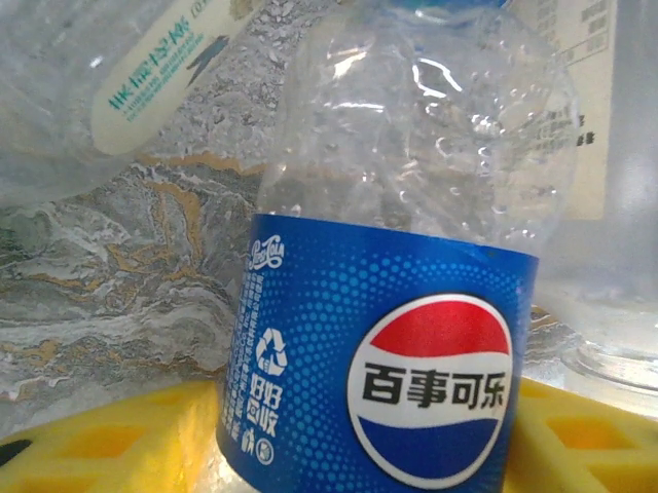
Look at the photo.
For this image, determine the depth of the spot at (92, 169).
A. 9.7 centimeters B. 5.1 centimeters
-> A
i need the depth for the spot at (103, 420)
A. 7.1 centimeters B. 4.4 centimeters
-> A
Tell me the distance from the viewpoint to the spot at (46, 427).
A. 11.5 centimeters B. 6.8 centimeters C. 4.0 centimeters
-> B
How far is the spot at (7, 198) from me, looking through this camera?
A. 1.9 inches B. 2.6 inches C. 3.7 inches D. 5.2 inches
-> C
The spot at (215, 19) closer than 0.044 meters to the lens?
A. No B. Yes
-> A
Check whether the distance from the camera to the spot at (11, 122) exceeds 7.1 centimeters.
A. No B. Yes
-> B
